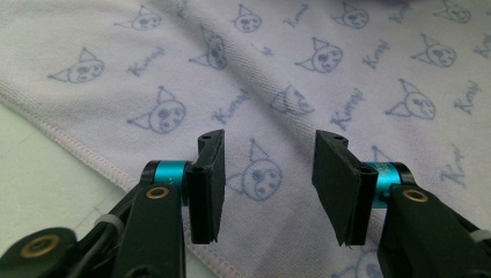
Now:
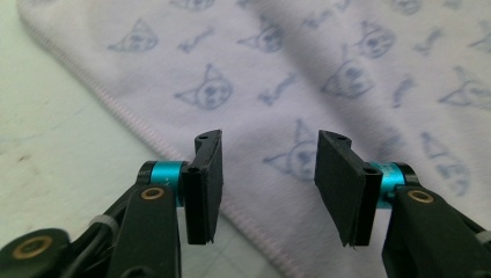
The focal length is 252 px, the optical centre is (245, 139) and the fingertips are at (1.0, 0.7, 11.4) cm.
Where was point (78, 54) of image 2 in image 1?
[13, 86]
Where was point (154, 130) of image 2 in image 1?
[106, 158]
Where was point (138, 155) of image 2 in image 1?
[88, 184]
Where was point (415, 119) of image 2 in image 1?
[365, 132]
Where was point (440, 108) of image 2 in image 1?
[387, 120]
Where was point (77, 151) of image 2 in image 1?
[20, 184]
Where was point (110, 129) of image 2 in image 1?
[57, 159]
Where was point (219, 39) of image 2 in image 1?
[169, 60]
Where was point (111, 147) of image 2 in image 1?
[59, 177]
